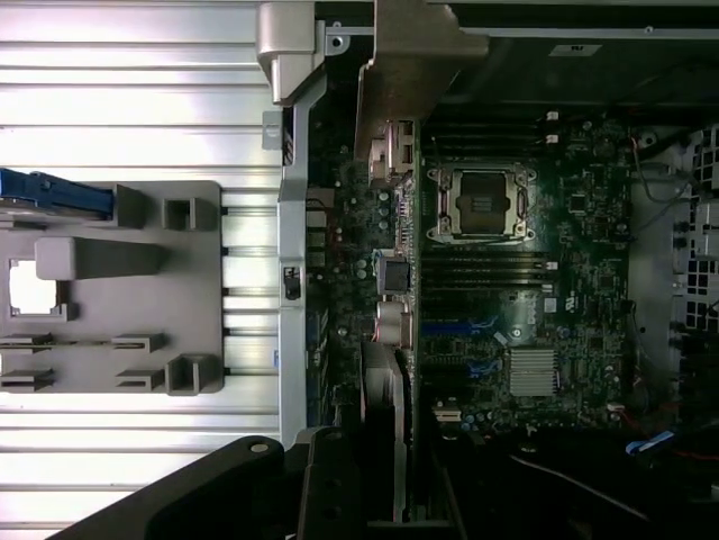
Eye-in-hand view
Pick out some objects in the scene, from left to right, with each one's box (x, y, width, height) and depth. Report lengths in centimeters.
blue plastic part: [0, 169, 115, 50]; 30.9 cm
gray plastic tray: [0, 182, 224, 213]; 43.6 cm
green motherboard: [416, 123, 218, 313]; 42.2 cm
blue plastic part: [421, 316, 78, 19]; 42.0 cm
blue plastic part: [467, 360, 33, 19]; 42.1 cm
silver heatsink: [510, 348, 46, 49]; 42.0 cm
blue plastic part: [626, 431, 49, 25]; 33.4 cm

